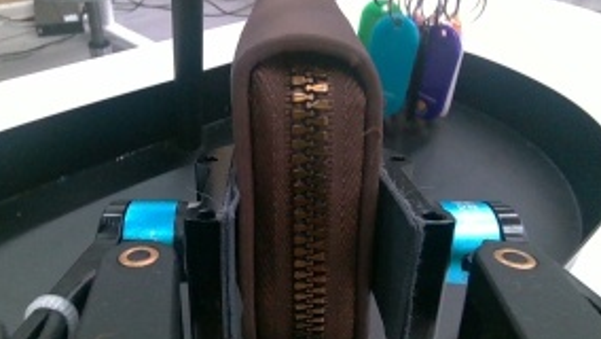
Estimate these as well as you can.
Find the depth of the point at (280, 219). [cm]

8cm

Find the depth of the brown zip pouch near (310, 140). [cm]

8cm

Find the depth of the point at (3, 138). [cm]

16cm

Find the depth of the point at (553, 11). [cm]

42cm

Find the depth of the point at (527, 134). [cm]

23cm

